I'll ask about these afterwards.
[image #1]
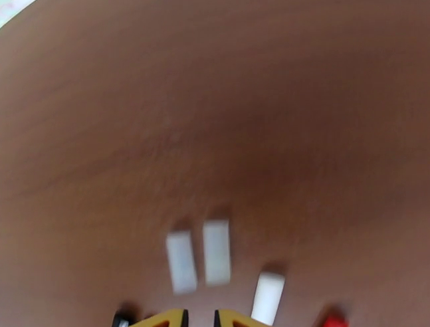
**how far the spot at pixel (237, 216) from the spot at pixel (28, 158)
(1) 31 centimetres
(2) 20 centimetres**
2

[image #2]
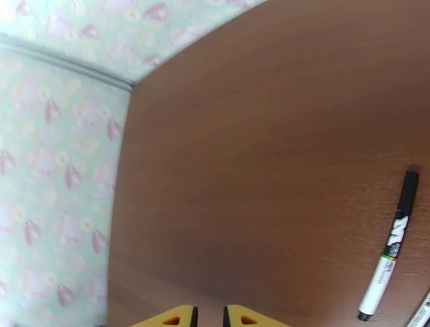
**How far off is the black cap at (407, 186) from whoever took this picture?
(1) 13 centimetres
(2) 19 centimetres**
2

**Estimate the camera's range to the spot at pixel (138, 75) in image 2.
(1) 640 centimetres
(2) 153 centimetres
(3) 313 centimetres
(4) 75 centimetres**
4

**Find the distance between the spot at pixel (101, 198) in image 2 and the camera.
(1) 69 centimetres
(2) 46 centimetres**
1

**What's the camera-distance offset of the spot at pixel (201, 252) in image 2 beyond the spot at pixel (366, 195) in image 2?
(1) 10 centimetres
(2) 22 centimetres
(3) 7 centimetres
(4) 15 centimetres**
4

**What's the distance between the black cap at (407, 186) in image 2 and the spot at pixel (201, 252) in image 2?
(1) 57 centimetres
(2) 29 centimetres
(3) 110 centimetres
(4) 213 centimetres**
2

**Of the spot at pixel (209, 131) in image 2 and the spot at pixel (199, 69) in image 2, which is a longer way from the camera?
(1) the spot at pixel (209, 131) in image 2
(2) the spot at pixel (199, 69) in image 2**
2

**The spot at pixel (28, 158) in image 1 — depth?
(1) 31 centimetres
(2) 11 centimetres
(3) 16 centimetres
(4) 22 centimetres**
4

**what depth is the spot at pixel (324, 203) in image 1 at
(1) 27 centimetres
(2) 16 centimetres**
2

